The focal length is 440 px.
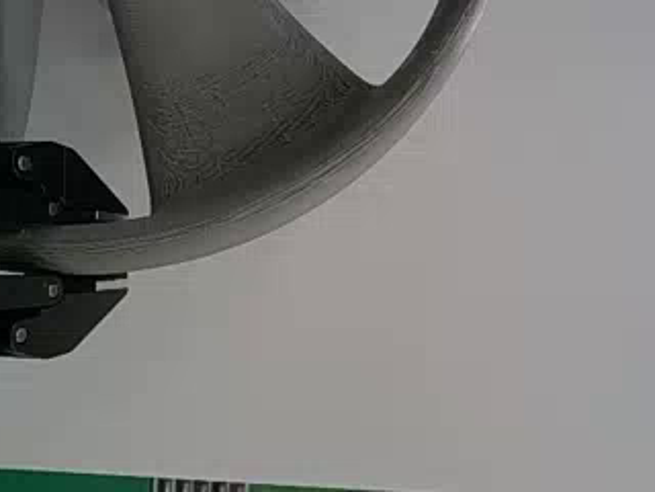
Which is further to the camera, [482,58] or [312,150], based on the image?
[482,58]

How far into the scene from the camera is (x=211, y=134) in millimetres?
142

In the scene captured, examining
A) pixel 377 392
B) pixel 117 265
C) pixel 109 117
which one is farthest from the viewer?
pixel 377 392

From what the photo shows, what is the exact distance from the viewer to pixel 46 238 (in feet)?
0.360

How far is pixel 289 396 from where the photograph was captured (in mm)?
279

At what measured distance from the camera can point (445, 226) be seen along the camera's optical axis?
28.3cm

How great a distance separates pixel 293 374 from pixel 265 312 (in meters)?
0.043

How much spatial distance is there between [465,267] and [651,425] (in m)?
0.169

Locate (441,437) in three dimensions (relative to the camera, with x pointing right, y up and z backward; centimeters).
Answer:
(7.4, -12.5, -29.0)

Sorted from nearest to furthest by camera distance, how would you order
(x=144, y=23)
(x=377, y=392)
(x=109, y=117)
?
(x=144, y=23) → (x=109, y=117) → (x=377, y=392)

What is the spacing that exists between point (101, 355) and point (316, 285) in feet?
0.460

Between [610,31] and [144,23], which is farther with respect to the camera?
[610,31]

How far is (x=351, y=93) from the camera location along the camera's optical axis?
0.483ft

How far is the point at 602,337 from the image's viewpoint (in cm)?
29.7

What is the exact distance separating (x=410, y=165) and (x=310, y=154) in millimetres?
162

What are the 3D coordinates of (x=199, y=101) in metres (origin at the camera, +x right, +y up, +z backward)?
(-0.042, 0.047, -0.143)

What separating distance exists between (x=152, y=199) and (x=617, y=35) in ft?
1.003

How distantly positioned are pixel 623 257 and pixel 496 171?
0.103m

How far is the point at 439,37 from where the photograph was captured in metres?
0.136

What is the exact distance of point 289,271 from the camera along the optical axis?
0.901ft

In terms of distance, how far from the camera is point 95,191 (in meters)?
0.133

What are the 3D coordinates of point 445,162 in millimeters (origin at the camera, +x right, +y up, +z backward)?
(73, 52, -281)
